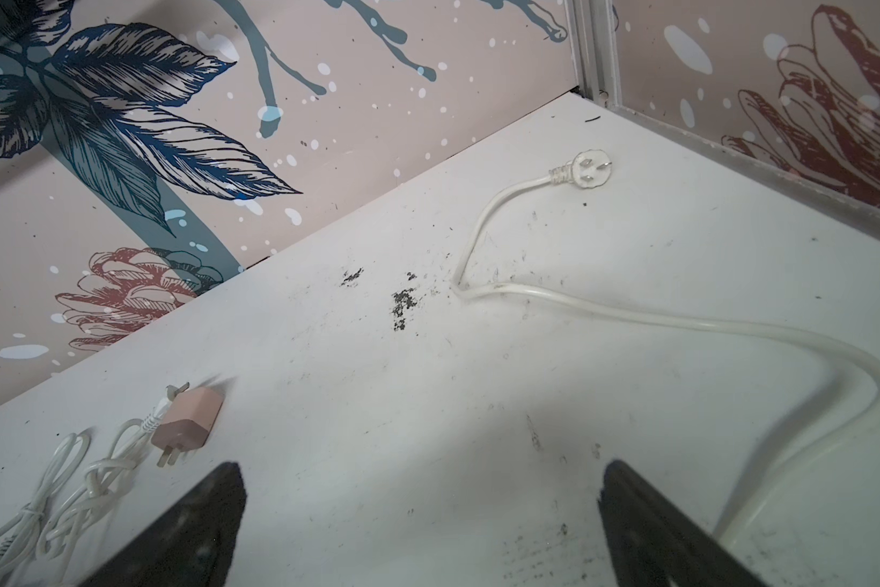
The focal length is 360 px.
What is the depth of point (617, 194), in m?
0.313
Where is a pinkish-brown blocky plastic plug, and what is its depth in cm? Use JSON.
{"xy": [182, 432], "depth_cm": 30.9}
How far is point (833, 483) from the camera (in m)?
0.149
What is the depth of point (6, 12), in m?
0.369
